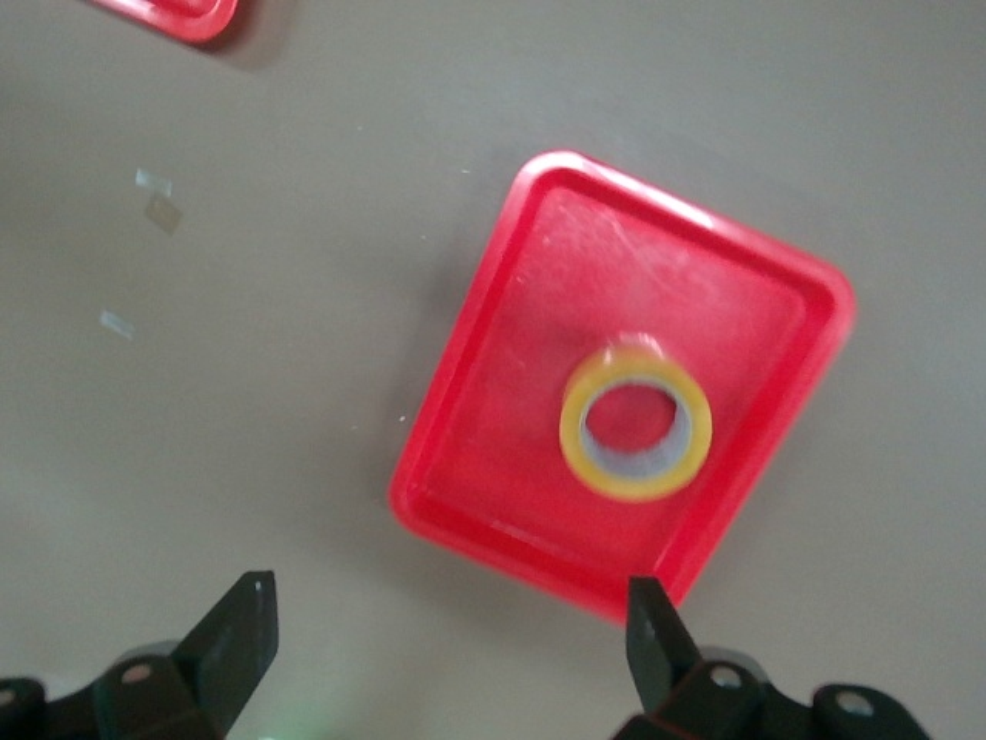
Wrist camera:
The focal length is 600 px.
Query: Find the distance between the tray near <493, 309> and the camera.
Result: ~47.9 cm
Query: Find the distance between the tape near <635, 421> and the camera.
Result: ~49.3 cm
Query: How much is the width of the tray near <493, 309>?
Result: ~26.5 cm
